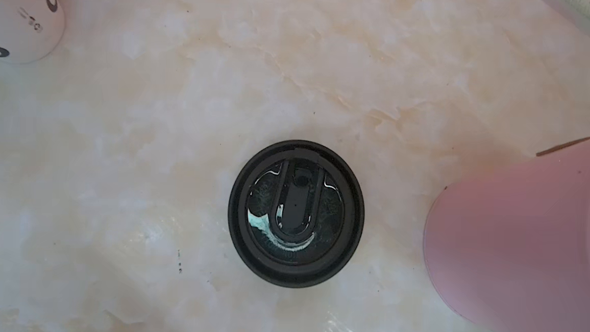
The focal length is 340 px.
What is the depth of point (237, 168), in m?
0.26
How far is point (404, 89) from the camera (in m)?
0.28
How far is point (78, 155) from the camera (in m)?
0.24
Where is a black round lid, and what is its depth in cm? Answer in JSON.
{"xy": [295, 198], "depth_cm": 22.3}
